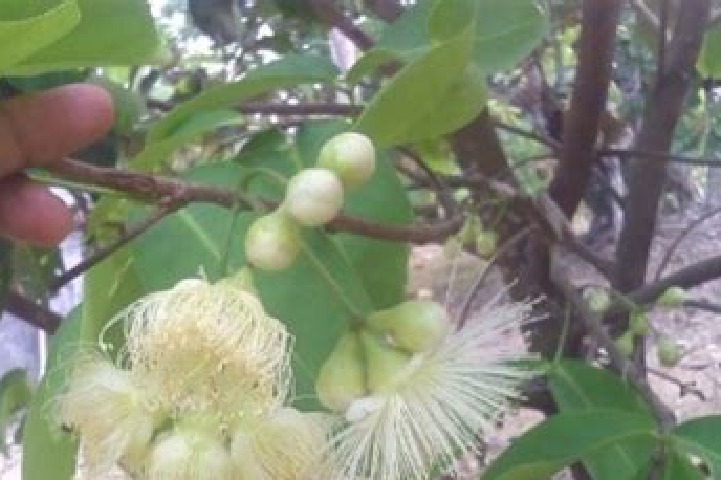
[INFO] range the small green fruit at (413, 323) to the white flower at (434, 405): 2 cm
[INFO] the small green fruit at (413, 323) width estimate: 1 cm
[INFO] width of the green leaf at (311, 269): 7 cm
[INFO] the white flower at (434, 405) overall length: 6 cm
